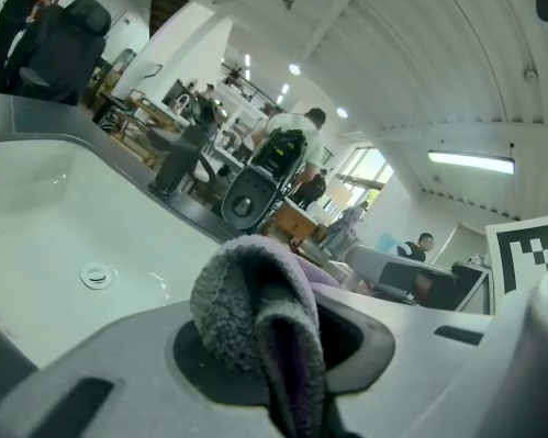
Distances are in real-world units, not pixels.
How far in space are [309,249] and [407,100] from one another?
300.5 centimetres

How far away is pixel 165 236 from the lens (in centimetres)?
23.3

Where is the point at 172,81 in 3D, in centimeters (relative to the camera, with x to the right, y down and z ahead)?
(-165.2, -216.6, 190.6)

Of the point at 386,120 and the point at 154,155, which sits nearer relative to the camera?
the point at 154,155

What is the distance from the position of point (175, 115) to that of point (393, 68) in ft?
9.835

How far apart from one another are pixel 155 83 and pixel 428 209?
5707 millimetres

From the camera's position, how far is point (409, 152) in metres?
2.483

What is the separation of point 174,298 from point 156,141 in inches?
7.69

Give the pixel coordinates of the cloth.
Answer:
[248, 305]

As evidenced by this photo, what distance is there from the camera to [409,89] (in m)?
1.360

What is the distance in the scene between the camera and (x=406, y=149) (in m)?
2.478

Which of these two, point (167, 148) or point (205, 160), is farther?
point (205, 160)

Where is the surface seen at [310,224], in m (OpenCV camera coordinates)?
(0.578, 0.093, 2.631)

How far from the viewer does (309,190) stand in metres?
2.963

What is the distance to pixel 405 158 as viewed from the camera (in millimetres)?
2733

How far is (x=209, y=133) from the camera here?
0.958 ft

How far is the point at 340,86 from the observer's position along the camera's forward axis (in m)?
2.138

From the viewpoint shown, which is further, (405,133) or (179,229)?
(405,133)
